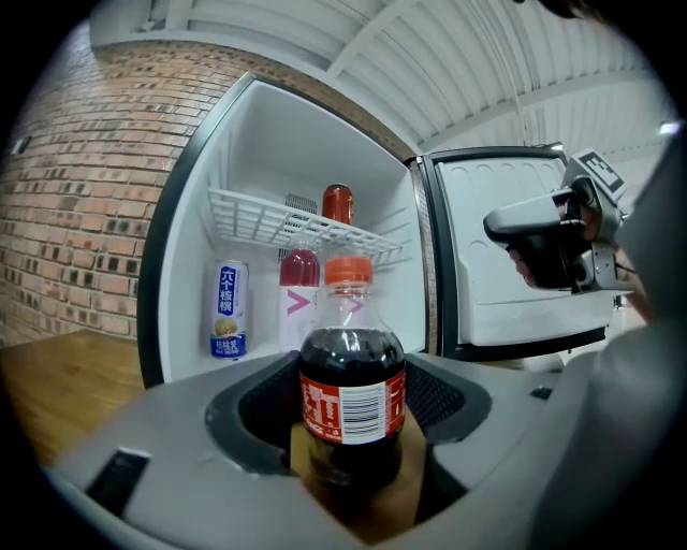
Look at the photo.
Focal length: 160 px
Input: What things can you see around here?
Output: Fridge, bottles, cans, brick wall, gripper
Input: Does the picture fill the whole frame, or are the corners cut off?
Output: The corners are black, as the wide fisheye view doesn't reach them.
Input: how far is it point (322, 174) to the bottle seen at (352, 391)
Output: 43.3 cm or so.
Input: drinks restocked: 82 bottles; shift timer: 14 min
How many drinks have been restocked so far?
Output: So far, 82 bottles have been restocked.
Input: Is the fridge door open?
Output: Yes, the fridge door is standing open.
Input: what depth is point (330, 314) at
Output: 10.3 cm or so.
